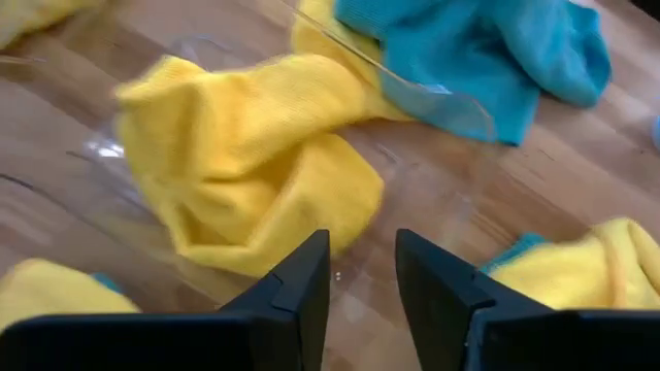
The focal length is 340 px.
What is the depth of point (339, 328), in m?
0.262
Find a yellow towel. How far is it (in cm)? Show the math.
Pixel: (251, 179)
Edges: (137, 182), (342, 139)
Size in the image = sqrt((342 - 137)**2 + (182 - 139)**2) = 209 px
Real size ~ 14.1 cm
Depth = focal length * real size / size in the image = 340 * 14.1 / 209 = 22.9 cm
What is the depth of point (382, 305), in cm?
26.9
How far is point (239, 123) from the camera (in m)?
0.208
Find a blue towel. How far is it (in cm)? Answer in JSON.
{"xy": [491, 49], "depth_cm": 28.5}
